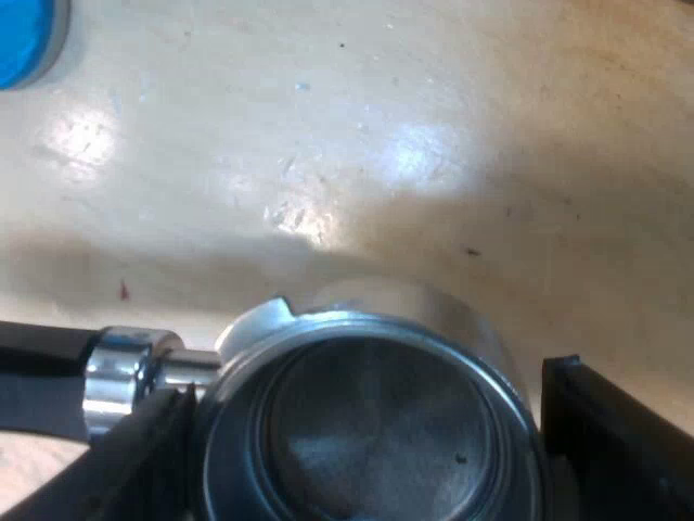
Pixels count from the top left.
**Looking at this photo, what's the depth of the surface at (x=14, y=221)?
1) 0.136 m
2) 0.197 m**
2) 0.197 m

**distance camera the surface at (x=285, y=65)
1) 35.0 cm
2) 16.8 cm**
2) 16.8 cm

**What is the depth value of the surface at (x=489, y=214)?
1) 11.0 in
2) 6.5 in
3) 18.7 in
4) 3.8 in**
2) 6.5 in

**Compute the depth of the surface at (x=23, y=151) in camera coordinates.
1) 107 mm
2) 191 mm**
2) 191 mm

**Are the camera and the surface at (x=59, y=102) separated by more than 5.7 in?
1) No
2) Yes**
2) Yes

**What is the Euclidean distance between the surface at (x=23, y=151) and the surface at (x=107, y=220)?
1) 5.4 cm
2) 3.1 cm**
2) 3.1 cm

